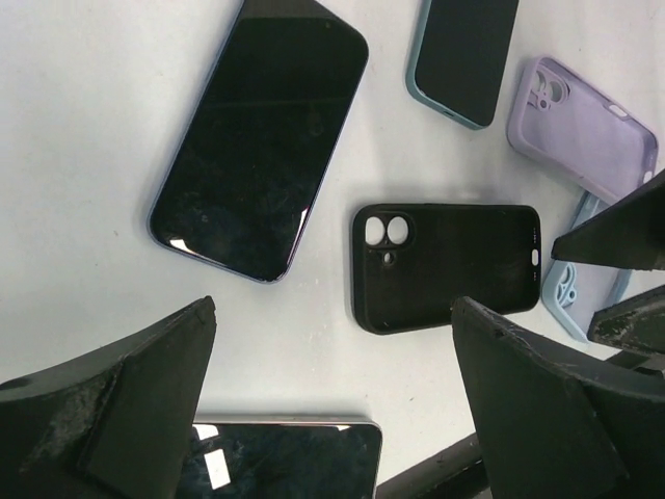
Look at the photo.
left or right: which way does the blue-edged phone at pixel (462, 36) go to reach the purple case at pixel (566, 125)?

right

which way does the black phone case at pixel (462, 250) need to move to get to the purple case at pixel (566, 125)? left or right?

right

